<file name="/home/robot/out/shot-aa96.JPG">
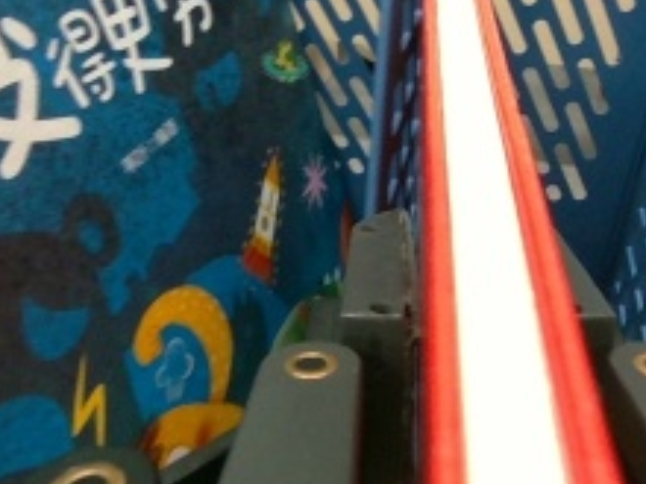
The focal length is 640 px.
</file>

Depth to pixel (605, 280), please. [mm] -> 257
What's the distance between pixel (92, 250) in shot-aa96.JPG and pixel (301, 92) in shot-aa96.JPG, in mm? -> 112
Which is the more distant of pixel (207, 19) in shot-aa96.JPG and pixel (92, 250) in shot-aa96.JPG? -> pixel (207, 19) in shot-aa96.JPG
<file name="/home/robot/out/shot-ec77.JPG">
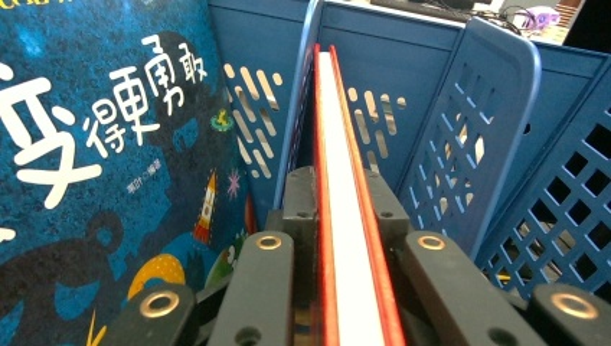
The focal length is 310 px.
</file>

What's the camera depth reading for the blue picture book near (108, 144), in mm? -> 112
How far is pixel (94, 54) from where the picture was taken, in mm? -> 105
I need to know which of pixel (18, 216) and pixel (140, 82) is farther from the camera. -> pixel (140, 82)
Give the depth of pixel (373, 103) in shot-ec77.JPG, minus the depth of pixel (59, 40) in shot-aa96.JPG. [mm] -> 67
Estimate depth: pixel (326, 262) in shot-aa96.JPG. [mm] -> 255
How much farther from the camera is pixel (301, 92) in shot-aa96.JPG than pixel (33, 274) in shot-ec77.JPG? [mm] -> 145
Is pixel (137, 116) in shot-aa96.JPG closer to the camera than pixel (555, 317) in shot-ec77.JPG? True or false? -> false
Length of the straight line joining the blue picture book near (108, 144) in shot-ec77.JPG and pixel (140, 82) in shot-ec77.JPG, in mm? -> 30
